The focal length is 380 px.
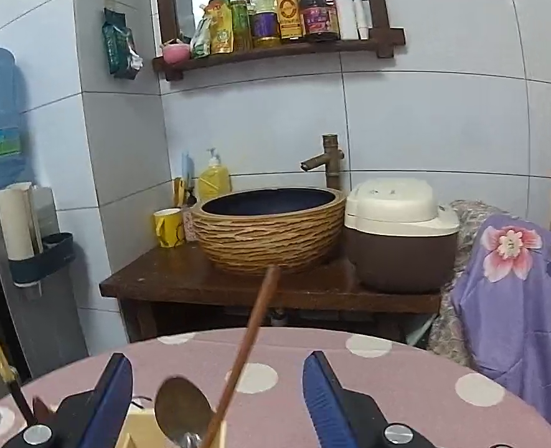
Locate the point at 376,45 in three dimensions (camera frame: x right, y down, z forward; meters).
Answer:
(0.300, -0.505, 0.981)

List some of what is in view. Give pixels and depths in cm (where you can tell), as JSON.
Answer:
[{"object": "metal spoon", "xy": [180, 412], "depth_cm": 21.4}, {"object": "brown chopstick", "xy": [236, 371]}]

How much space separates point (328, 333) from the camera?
0.60m

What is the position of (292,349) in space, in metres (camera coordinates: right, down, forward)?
(0.028, 0.189, 0.558)

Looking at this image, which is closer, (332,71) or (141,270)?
(141,270)

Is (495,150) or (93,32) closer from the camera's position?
(93,32)

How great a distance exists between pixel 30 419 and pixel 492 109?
4.117 ft

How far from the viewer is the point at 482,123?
1.02 meters

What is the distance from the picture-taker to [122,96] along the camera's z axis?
0.99 m

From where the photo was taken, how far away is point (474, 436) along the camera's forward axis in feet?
1.12

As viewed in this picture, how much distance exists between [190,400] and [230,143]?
1054 millimetres

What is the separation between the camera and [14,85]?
82.4 cm

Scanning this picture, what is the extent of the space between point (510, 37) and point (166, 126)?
117.4 centimetres

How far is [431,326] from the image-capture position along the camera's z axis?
71.7 cm

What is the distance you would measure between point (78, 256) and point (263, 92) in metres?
0.73

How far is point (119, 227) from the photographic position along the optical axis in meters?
0.98

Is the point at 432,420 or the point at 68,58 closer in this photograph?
the point at 432,420

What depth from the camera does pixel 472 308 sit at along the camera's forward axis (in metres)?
0.66
